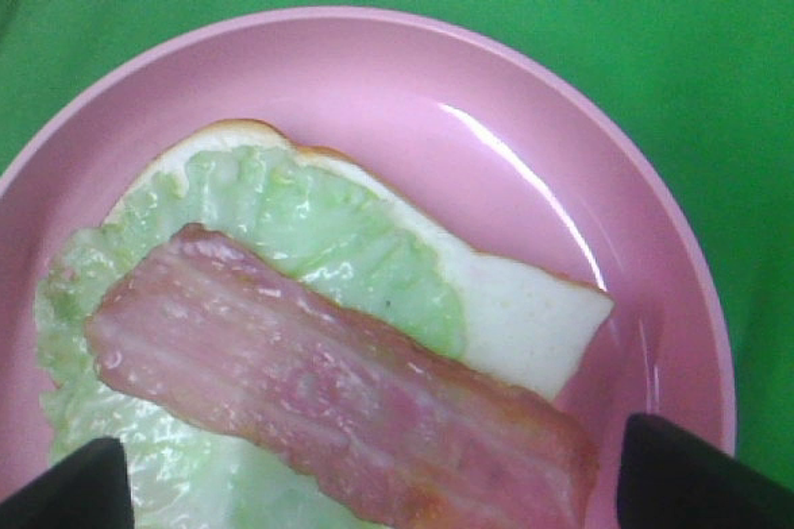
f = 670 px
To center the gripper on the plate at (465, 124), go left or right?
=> Right
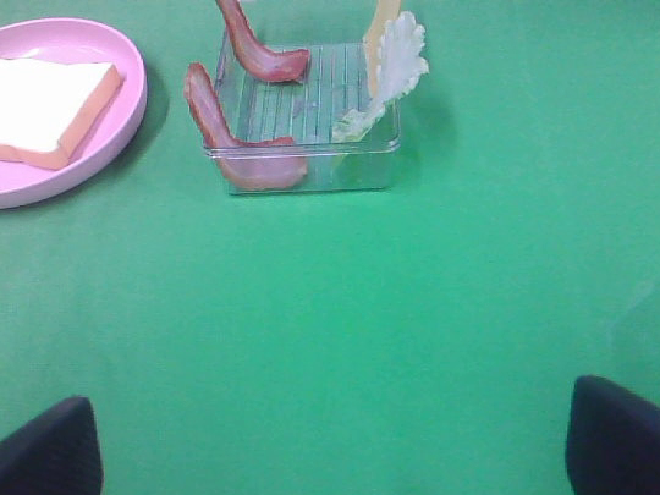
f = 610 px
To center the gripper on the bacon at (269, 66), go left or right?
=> Left
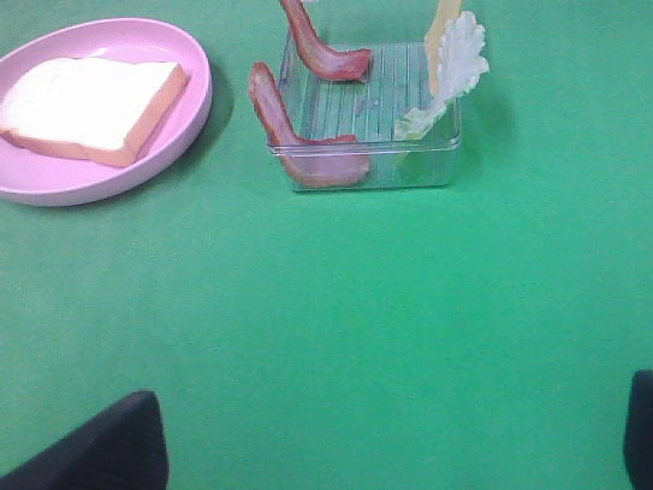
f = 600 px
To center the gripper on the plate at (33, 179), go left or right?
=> Left
